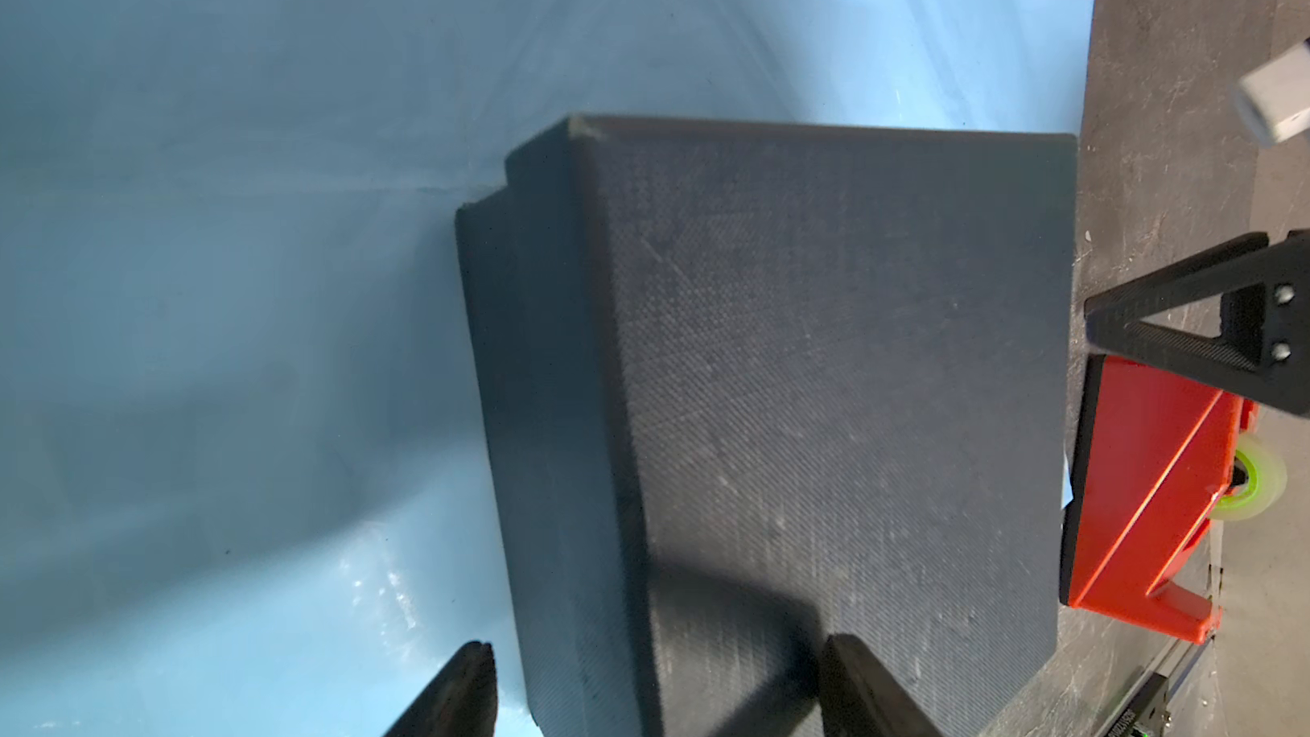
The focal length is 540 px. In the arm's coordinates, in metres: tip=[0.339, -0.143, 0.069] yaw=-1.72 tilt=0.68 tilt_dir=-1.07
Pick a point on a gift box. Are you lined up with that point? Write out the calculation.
Gift box: at (807, 380)
Where the gripper would land if lowered vertically: (658, 679)
Gap right in the picture ≈ 0.018 m
Gap up in the picture ≈ 0.050 m
Picture right, in the arm's axes = (cos(yaw), sin(yaw)) = (cos(-1.72), sin(-1.72)) = (-0.149, -0.989)
Picture up, in the arm's axes = (-sin(yaw), cos(yaw)) = (0.989, -0.149)
Move = gap right × picture right + gap up × picture up = 0.018 × (-0.149, -0.989) + 0.050 × (0.989, -0.149) = (0.047, -0.025) m
Target = tip + move = (0.339, -0.143) + (0.047, -0.025) = (0.386, -0.168) m
Distance to move = √(0.047² + (-0.025)²) = 0.053 m
Lined up (within 0.02 m)? 0.053 ≥ 0.02, so no
